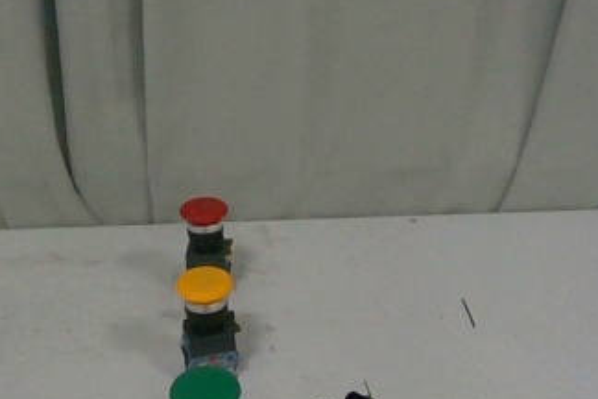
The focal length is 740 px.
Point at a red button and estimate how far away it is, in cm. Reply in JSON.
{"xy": [203, 209], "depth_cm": 57.3}
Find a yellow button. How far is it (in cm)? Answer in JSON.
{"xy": [203, 283], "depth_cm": 47.8}
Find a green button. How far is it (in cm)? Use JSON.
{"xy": [203, 392], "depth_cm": 38.5}
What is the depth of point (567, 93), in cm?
61.6
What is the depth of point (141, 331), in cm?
56.0
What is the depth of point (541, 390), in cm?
49.2
